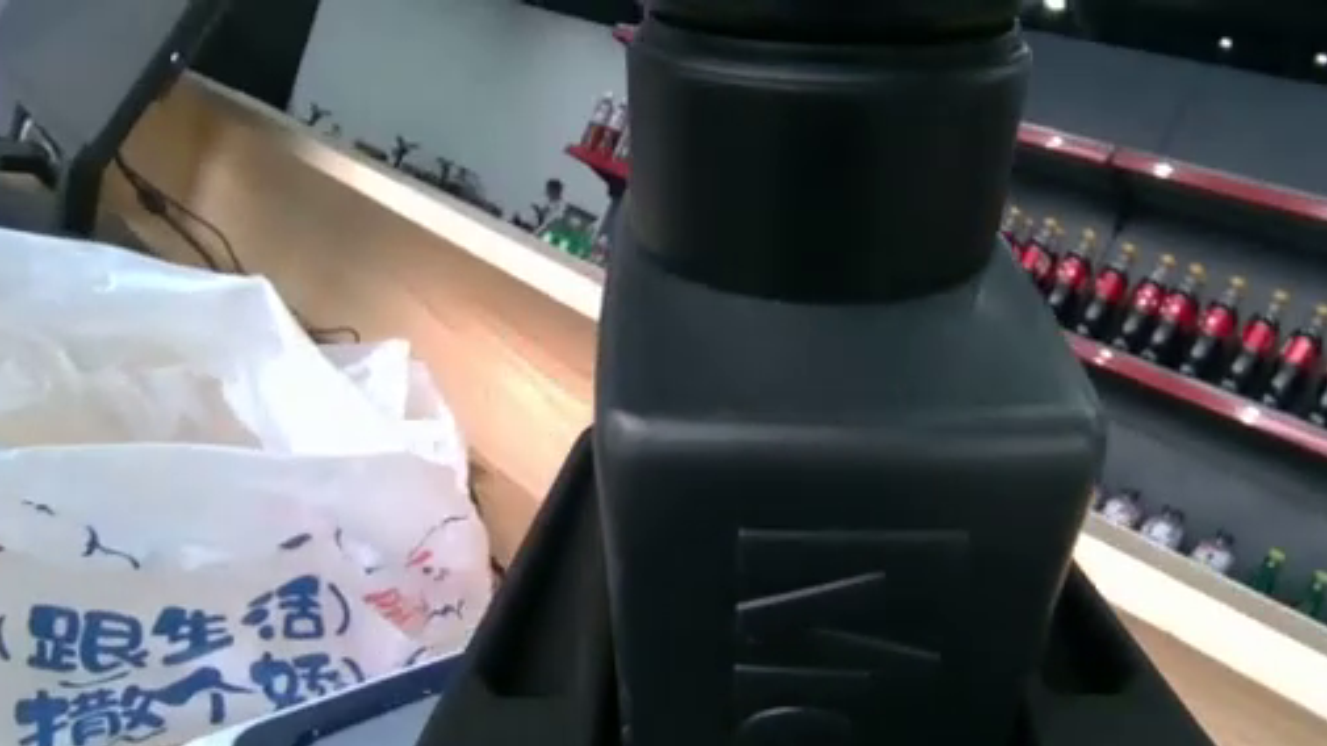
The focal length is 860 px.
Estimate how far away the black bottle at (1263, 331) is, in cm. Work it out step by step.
Physical span ≈ 21.8 cm
Endpoints: (1236, 390), (1283, 291)
Apparent span = √((1283 - 1236)² + (390 - 291)²) = 110 px
Depth = focal length × physical span / apparent span = 860 × 21.8 / 110 = 170.4 cm
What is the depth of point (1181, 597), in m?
0.315
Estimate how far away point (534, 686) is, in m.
0.084
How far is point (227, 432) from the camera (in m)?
0.407
